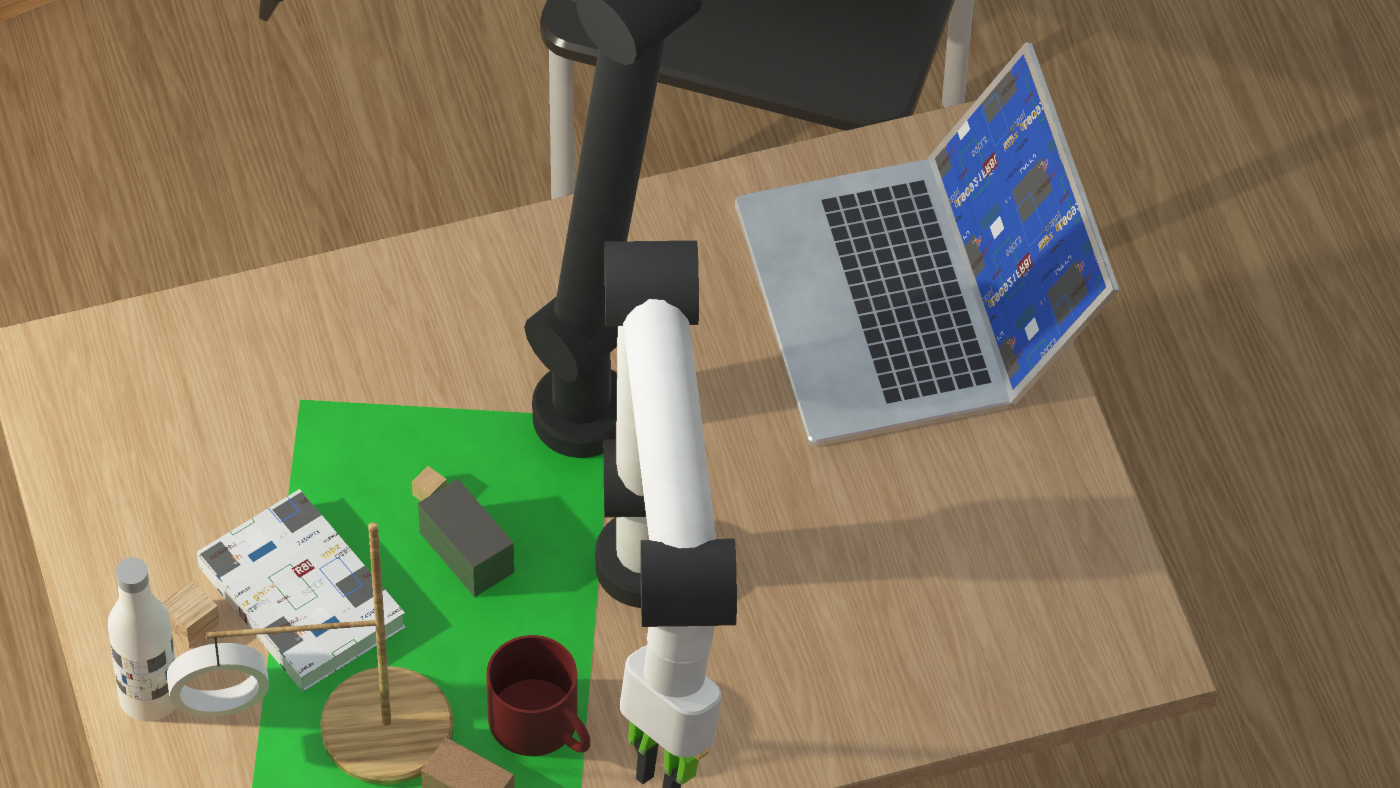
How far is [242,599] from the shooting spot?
5.324 meters

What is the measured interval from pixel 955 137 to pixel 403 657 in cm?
82.5

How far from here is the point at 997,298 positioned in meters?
5.524

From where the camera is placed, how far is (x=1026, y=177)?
550.4 centimetres

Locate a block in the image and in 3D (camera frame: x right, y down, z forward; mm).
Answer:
(427, 483), at (-274, 90, 5407)

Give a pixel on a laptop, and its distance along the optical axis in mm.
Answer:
(932, 270), 5576 mm

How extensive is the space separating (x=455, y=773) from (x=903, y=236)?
0.801m

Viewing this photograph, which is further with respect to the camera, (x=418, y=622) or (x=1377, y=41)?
(x=1377, y=41)

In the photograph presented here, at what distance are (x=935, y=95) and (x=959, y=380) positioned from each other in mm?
1191

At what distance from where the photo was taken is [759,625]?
5.348 m

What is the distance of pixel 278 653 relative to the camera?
17.382 ft

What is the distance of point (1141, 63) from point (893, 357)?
1.262 meters

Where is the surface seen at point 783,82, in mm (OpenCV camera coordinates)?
(94, -351, 6068)

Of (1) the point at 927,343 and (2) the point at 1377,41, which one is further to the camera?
(2) the point at 1377,41

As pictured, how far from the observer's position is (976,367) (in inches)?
216.89

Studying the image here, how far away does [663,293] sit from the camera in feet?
15.635

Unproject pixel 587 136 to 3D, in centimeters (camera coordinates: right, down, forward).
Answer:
(-10.5, -23.9, 500.6)

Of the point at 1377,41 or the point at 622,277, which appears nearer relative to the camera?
the point at 622,277

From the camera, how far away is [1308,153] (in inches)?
259.63
